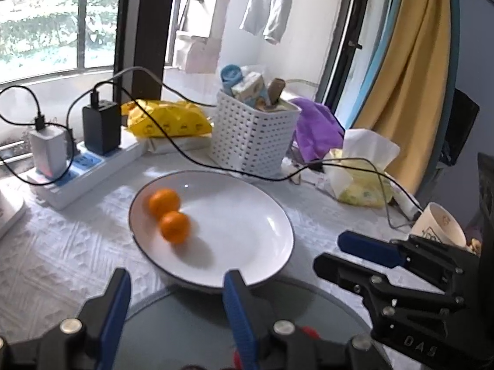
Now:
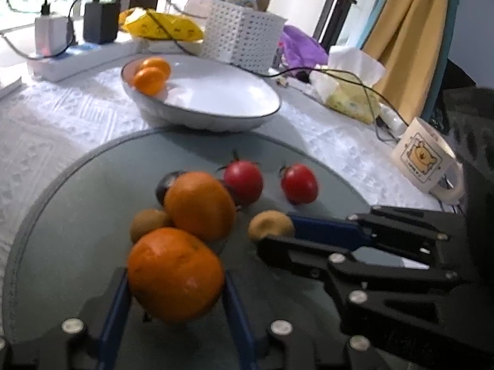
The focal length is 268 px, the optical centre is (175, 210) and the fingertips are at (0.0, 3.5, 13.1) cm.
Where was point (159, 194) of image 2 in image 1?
out of view
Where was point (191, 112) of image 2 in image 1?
[206, 287]
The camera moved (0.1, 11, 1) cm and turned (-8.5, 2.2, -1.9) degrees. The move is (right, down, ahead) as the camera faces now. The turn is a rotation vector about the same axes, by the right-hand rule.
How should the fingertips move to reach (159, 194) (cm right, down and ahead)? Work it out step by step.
In image 1: out of view, so can't triangulate
Estimated depth: about 16.4 cm
Right of the camera = (x - centre x) * depth / focal length = (159 - 175) * 16.4 / 268 = -1.0 cm
Down from the camera = (y - centre y) * depth / focal length = (194 - 210) * 16.4 / 268 = -1.0 cm
Offset = (right, down, depth) - fingertips = (-1.0, -1.0, 16.4) - (0.0, 3.5, 13.1) = (-1.0, -4.5, 3.3) cm
Would closing now pinch that exact spot? no
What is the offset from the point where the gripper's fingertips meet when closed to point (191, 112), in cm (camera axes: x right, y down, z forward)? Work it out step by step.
In image 1: (206, 287)
Lens distortion: small
With the camera's turn undone = (206, 287) rotated by (8.5, -2.2, 1.9) degrees = (193, 246)
Parallax in y = 246 - 112 = 134 px
Pixels from centre = 246 - 210 = 36 px
Depth = (focal length * move down - pixels from centre * move ahead) / parallax = (268 * 11 - 36 * 1) / 134 = (2948 - 36) / 134 = 2912 / 134 = 21.7 cm
Right of the camera: about 1.4 cm
Down from the camera: about -8.2 cm
Offset = (right, down, depth) - fingertips = (1.4, -8.2, 21.7) - (0.0, 3.5, 13.1) = (1.4, -11.7, 8.6) cm
Would closing now pinch that exact spot? no
